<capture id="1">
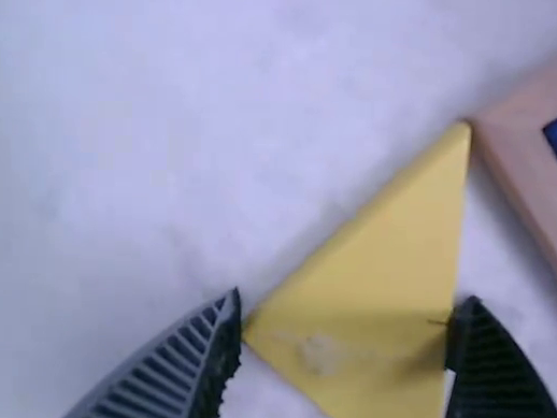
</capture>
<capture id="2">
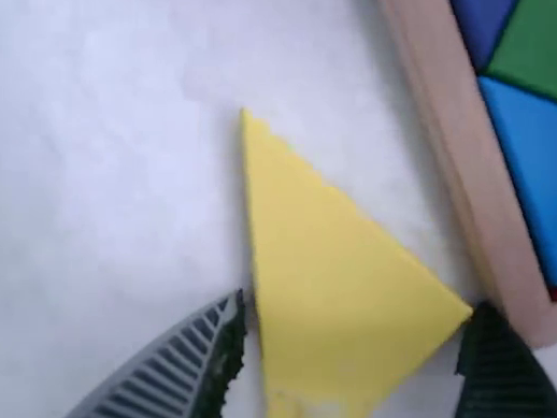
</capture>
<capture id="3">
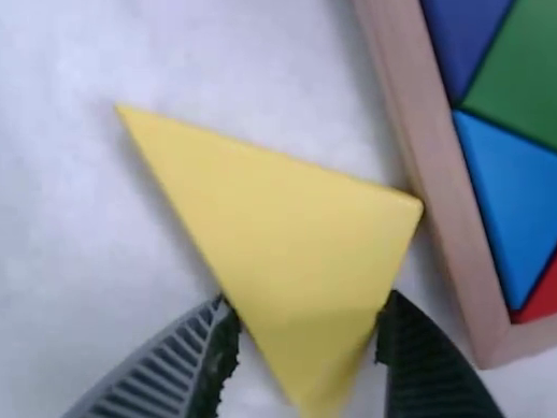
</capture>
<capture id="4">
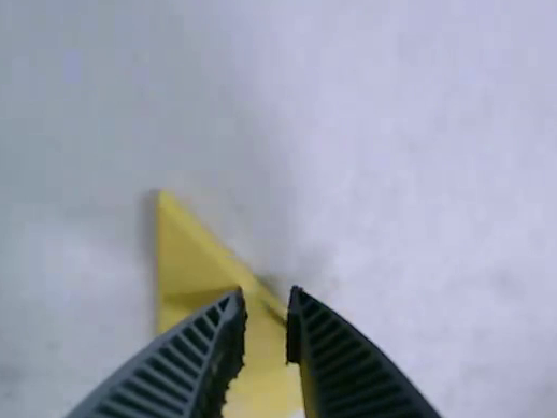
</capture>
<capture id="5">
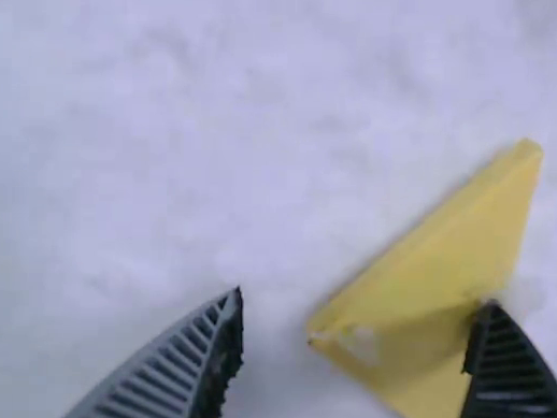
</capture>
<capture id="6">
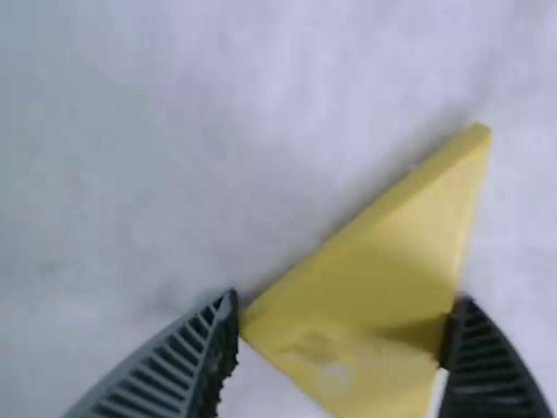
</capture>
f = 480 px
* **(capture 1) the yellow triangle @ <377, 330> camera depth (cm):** 11.9
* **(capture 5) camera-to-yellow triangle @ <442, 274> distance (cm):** 11.9
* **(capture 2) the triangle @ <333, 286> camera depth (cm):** 11.8
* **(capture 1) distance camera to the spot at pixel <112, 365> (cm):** 13.2
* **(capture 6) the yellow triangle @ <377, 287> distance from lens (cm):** 10.8
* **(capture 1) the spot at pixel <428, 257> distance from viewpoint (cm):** 11.3
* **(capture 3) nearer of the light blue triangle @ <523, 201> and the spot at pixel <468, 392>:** spot at pixel <468, 392>
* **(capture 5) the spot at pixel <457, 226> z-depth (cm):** 11.6
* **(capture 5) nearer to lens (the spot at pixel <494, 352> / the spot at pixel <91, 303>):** spot at pixel <494, 352>
